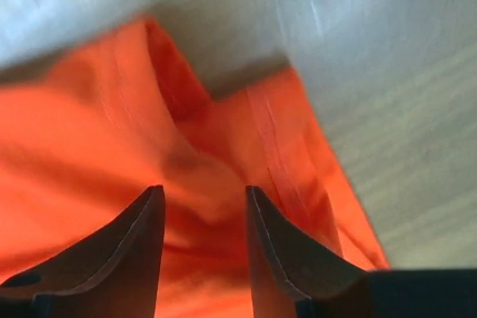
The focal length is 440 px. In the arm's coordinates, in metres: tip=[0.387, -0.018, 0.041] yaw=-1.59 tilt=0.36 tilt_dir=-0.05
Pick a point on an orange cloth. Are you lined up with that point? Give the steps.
Orange cloth: at (9, 172)
Where the gripper would land: (203, 172)
Gap right in the picture ≈ -0.074 m
Gap up in the picture ≈ -0.001 m
Picture right, in the arm's axes = (cos(yaw), sin(yaw)) = (cos(-1.59), sin(-1.59)) = (-0.019, -1.000)
Picture up, in the arm's axes = (-sin(yaw), cos(yaw)) = (1.000, -0.019)
Move = gap right * picture right + gap up * picture up = -0.074 * (-0.019, -1.000) + (-0.001) * (1.000, -0.019) = (0.000, 0.074) m
New position = tip + move = (0.387, -0.018) + (0.000, 0.074) = (0.387, 0.056) m
Length of the move = sqrt(0.000^2 + 0.074^2) = 0.074 m
Lined up (within 0.02 m)? 0.074 >= 0.02, so no
